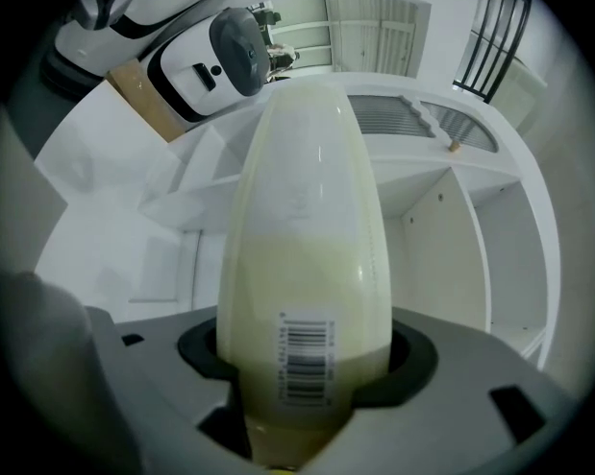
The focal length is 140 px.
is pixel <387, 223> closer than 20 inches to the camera Yes.
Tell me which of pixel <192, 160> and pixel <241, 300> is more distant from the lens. The more distant is pixel <192, 160>.
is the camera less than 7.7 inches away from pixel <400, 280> No.
